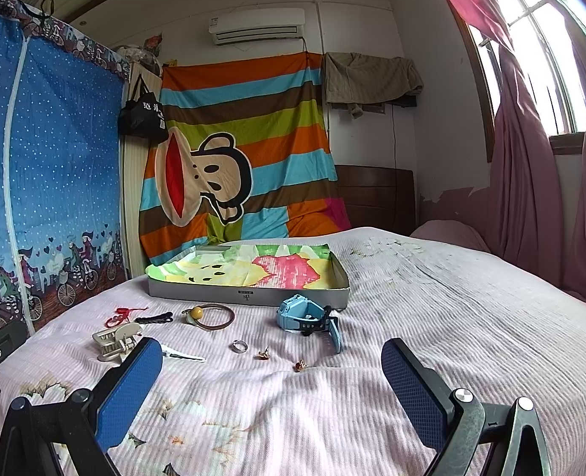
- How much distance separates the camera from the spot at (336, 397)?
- 20.3 centimeters
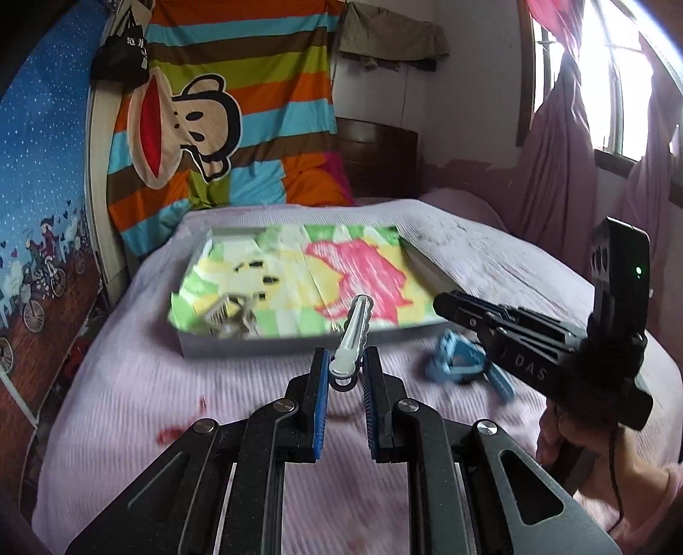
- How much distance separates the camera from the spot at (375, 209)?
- 58.6 centimeters
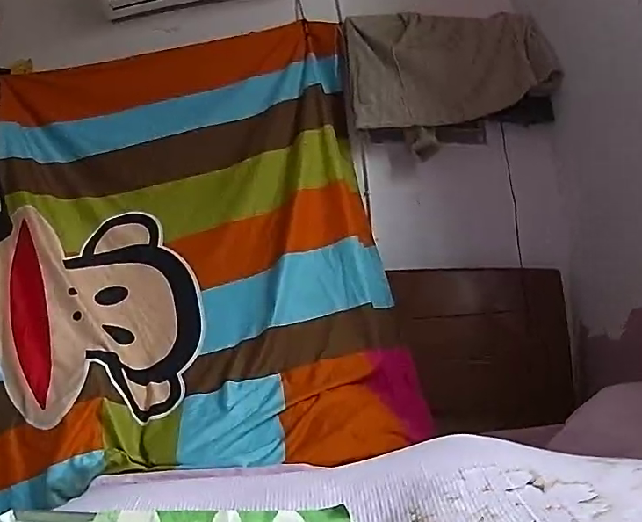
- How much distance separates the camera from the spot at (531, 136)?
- 189.2 centimeters
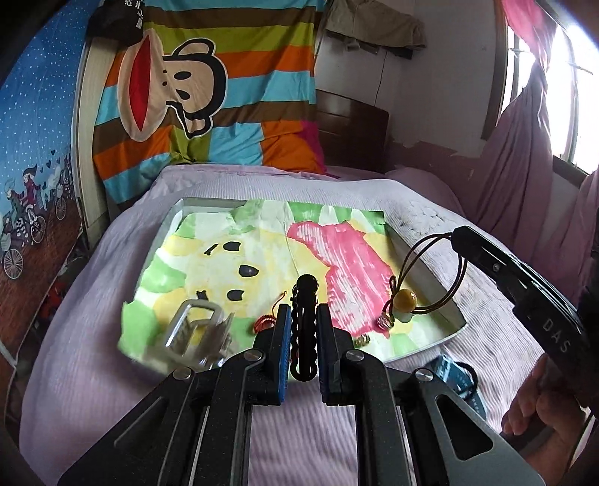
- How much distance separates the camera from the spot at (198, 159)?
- 96.1 centimeters
